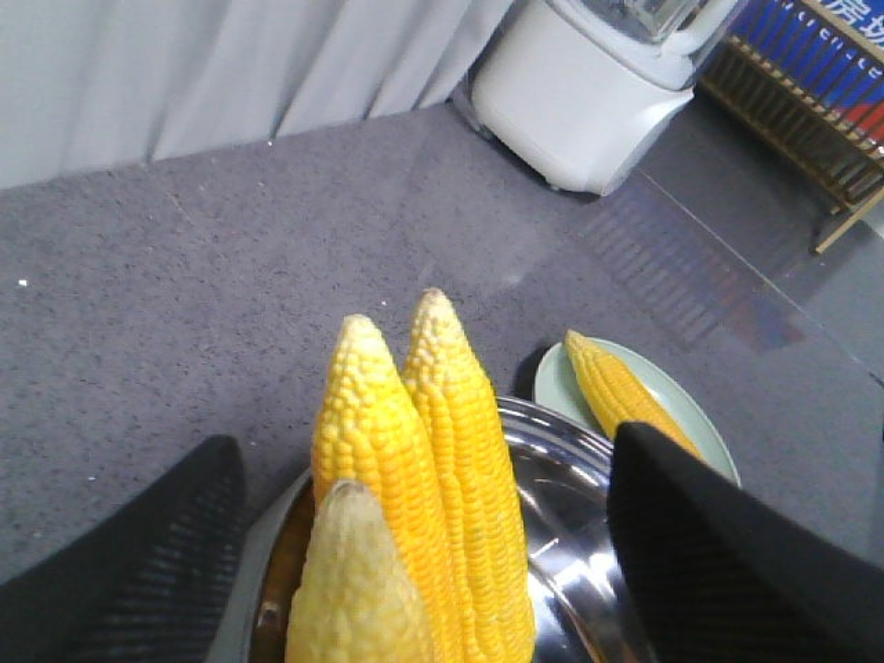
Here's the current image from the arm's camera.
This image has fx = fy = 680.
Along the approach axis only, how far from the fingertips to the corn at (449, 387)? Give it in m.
about 0.13 m
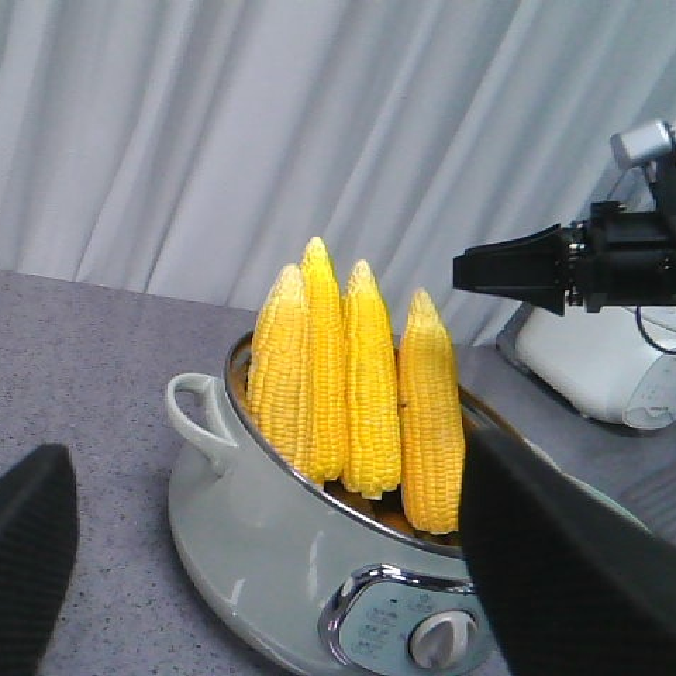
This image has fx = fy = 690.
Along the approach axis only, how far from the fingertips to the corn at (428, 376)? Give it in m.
about 0.36 m
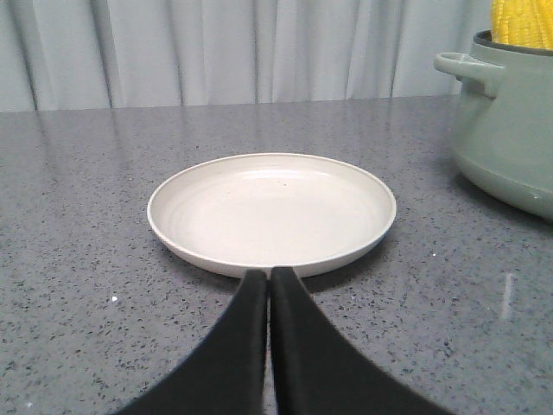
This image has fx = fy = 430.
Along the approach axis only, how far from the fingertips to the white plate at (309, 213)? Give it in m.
about 0.23 m
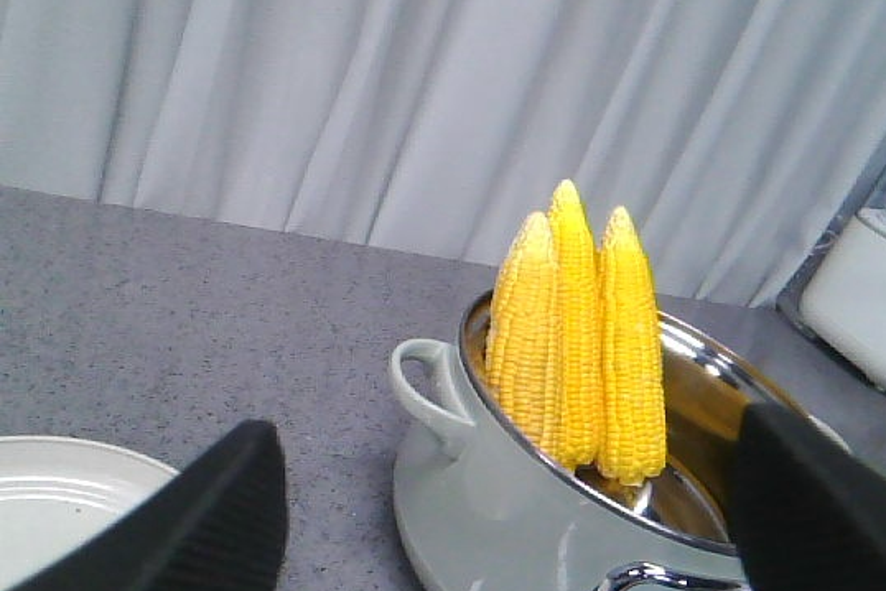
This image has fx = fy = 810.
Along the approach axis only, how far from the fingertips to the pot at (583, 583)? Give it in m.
about 0.19 m
